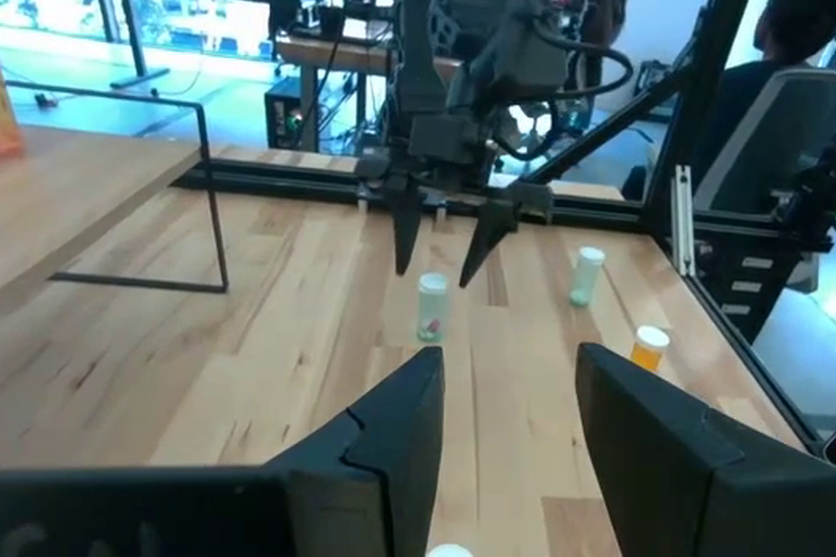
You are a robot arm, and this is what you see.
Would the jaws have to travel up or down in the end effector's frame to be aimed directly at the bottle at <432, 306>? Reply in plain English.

In the tool frame, the vertical direction toward the bottle at <432, 306> is down.

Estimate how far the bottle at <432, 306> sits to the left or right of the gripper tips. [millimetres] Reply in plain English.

The lateral shift required before the jaws line up with the bottle at <432, 306> is 39 millimetres left.

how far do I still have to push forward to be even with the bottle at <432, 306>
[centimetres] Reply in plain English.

Counting only the direction the gripper points, the bottle at <432, 306> is ahead of the jaw tips by 31.8 centimetres.

